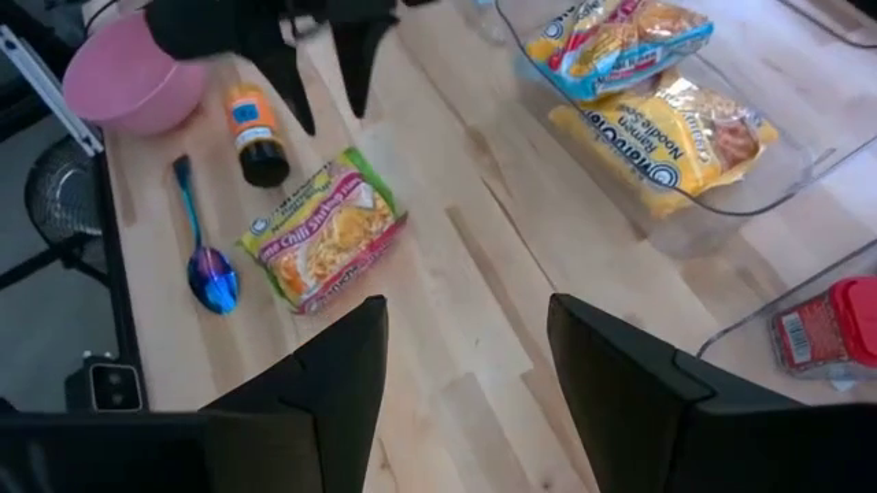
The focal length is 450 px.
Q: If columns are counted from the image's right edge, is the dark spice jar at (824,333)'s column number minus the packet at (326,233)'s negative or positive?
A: Negative
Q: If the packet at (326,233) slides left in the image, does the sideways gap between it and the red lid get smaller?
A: No
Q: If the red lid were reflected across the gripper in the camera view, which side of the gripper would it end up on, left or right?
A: Left
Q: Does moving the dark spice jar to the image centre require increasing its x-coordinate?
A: No
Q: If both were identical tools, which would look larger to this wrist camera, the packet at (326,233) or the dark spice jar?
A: The dark spice jar
